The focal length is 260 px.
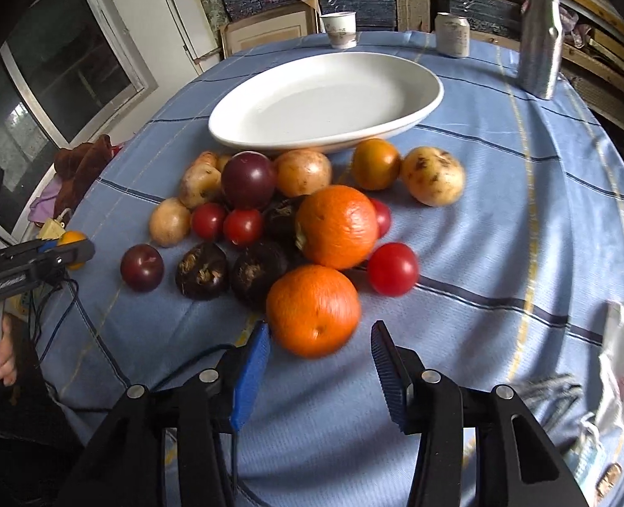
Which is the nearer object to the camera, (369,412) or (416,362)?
(416,362)

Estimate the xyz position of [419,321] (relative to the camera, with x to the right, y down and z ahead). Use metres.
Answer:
(0.060, 0.038, 0.132)

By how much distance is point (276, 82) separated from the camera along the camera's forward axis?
1.003ft

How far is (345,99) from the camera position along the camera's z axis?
25.9cm

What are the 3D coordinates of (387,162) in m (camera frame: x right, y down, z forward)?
(0.050, -0.062, 0.162)

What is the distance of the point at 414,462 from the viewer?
89mm

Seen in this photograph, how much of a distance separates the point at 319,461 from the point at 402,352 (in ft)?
0.27

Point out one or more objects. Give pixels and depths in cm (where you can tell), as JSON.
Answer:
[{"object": "can", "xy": [452, 33]}, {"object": "orange", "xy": [313, 309], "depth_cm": 11.0}, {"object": "paper cup", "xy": [340, 29]}, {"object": "silver bottle", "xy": [539, 39]}, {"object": "white oval plate", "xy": [421, 102]}]

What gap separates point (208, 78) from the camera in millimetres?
485

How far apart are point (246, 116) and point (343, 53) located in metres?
0.18

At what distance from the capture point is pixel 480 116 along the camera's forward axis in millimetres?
213

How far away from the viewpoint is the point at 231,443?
0.12m

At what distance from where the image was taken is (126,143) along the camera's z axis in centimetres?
41.7

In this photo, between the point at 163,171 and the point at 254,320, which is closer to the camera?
the point at 254,320

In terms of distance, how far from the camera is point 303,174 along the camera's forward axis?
171 mm

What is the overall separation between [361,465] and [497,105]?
0.38m

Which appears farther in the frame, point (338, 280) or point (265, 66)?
point (265, 66)

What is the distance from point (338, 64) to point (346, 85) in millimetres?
60
